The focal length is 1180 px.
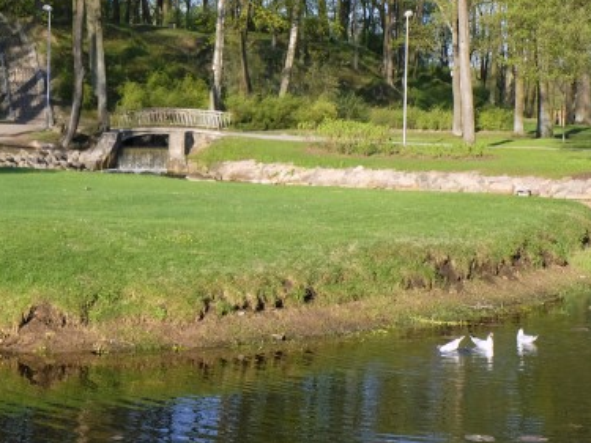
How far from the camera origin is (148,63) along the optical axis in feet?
193

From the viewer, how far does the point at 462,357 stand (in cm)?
1381

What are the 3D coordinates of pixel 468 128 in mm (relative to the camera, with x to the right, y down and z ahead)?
(6355, -3487, 44731)

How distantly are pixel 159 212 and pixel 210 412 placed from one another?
9954 millimetres

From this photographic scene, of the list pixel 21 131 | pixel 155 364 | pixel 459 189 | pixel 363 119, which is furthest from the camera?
pixel 363 119

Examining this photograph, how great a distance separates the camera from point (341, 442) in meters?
10.3

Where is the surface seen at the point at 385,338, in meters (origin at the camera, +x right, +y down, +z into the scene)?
(1.06, 1.39, 14.79)

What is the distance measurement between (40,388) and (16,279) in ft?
8.02

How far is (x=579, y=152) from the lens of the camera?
141 ft

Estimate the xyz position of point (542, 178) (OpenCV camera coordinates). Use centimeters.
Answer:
(765, -139, 3821)

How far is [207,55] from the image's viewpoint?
6249 centimetres

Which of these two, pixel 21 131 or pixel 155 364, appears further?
pixel 21 131

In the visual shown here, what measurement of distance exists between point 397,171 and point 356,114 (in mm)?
14364

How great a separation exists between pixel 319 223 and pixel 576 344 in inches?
234

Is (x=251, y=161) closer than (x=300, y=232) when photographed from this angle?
No

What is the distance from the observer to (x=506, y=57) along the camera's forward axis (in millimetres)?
46392

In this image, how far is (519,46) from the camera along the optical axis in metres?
45.4

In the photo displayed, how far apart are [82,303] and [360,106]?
4060cm

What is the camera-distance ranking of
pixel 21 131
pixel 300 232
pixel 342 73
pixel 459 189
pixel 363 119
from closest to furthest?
pixel 300 232 < pixel 459 189 < pixel 21 131 < pixel 363 119 < pixel 342 73

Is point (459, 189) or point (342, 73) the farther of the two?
point (342, 73)

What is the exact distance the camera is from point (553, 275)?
19948 mm

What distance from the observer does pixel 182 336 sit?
45.1ft

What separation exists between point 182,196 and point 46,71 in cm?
3013
